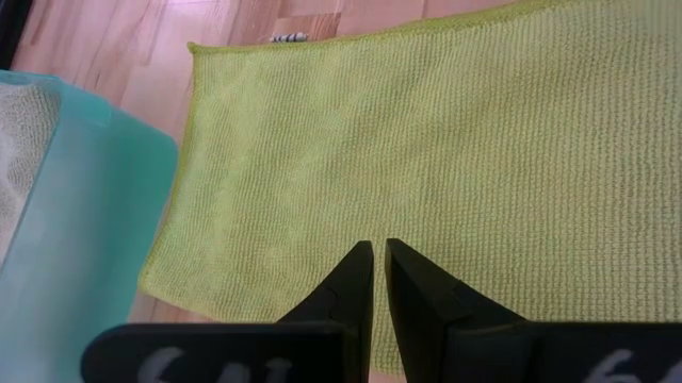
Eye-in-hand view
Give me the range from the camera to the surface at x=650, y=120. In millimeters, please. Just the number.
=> 109
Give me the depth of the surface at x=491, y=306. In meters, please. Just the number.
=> 0.063
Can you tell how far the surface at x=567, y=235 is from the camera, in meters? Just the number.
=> 0.113
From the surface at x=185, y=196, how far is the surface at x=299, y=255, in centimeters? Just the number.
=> 8.9
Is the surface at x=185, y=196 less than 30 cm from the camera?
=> yes
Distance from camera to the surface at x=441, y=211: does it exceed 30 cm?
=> no
